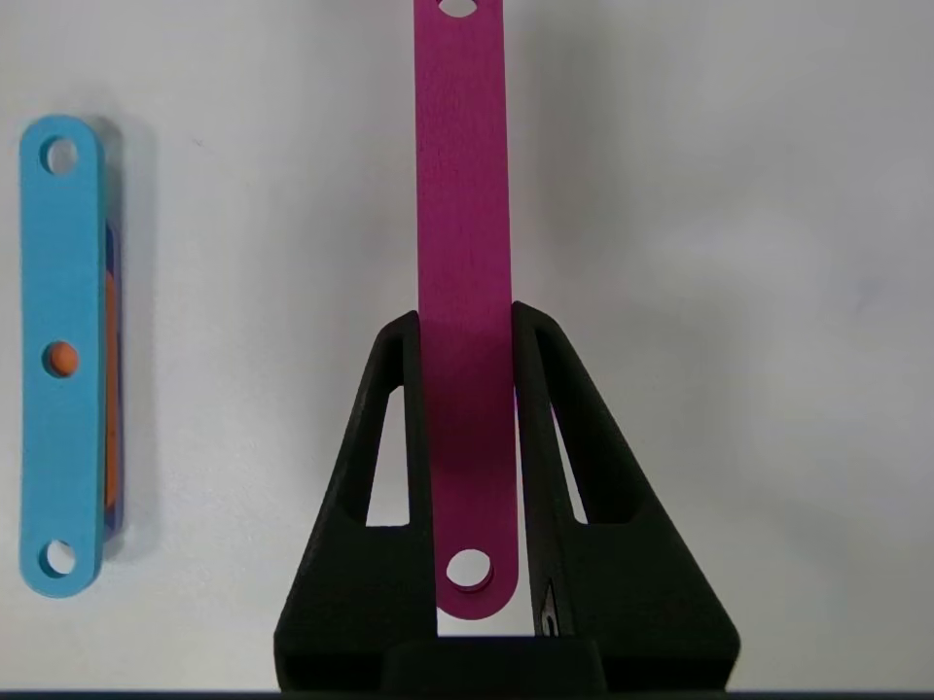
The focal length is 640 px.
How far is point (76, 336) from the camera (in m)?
0.16
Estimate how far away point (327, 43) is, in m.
0.16
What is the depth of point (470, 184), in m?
0.13
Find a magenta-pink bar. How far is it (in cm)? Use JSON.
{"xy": [466, 293], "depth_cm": 12.8}
